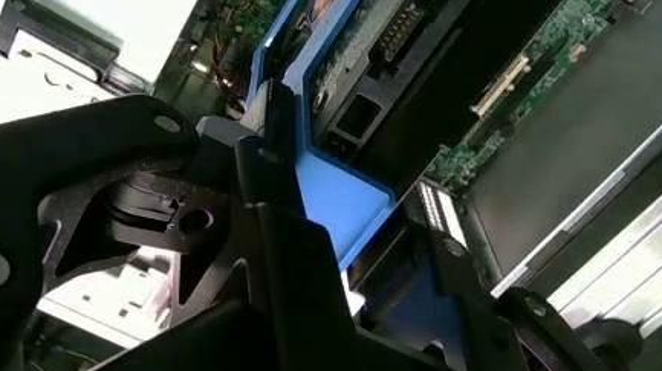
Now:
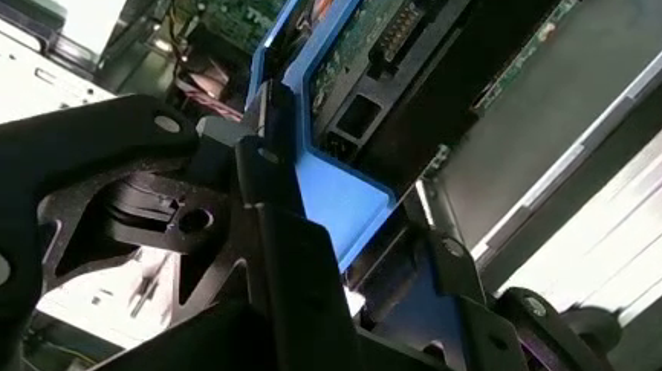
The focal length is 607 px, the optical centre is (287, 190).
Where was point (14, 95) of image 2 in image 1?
hidden
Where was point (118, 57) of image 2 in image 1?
[160, 80]
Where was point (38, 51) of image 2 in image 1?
[95, 81]
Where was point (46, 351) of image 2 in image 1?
[55, 355]
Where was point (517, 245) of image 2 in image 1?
[555, 266]
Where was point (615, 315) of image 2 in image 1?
[636, 327]
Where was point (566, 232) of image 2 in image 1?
hidden
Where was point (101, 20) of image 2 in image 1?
[156, 50]
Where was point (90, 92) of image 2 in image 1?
hidden
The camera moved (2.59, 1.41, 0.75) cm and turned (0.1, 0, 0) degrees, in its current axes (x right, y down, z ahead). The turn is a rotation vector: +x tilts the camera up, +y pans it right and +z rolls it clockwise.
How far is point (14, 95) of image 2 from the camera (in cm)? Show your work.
In image 1: hidden, so can't triangulate
Depth: about 31.0 cm
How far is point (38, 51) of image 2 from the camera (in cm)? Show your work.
In image 1: (95, 81)
Lens distortion: small
With the camera's turn undone = (95, 81) rotated by (-0.1, 0, 0) degrees = (95, 82)
Parallax in x = 95 - 38 = 57 px
Pixels from centre = 95 - 287 = -192 px
Depth = (focal length * move right - pixels from centre * move ahead) / parallax = (607 * 2.59 - (-192) * 0.75) / 57 = (1572.13 - (-144)) / 57 = 1716.13 / 57 = 30.1 cm
